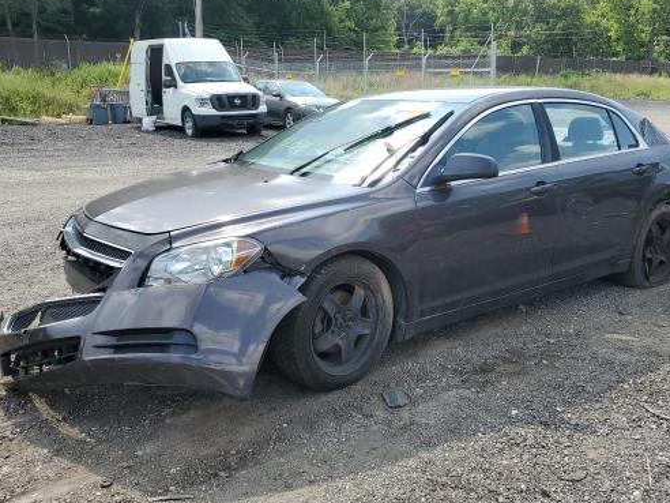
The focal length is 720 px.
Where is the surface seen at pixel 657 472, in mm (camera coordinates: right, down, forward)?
(1411, 967, 3133)

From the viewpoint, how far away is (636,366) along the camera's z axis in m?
4.28

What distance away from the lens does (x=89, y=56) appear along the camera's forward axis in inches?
1698

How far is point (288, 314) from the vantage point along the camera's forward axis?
11.7 feet

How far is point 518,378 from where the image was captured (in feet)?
13.5

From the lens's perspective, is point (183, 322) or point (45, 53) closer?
point (183, 322)

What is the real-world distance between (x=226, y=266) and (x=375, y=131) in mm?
1682

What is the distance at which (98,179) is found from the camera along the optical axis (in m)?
11.4

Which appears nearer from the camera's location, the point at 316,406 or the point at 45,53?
the point at 316,406

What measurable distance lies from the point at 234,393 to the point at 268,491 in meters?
0.47

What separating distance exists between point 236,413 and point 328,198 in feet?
4.07

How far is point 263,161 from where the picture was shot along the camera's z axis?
496 centimetres

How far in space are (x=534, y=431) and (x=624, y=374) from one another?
986 mm

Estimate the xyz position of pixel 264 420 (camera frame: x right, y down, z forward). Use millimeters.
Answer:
(-349, 843, 3605)

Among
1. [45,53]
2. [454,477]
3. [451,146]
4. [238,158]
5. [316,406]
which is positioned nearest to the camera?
[454,477]

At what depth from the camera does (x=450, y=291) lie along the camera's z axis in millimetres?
4306

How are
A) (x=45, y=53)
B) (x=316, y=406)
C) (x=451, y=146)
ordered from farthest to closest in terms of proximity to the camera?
1. (x=45, y=53)
2. (x=451, y=146)
3. (x=316, y=406)

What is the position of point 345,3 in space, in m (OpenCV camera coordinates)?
(1.09, -26.16, 76.86)

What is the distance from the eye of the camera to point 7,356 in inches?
141

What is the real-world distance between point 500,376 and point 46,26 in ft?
189

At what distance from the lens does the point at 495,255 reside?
450cm

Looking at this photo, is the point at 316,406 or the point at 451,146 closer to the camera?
the point at 316,406

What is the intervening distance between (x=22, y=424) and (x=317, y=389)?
147cm
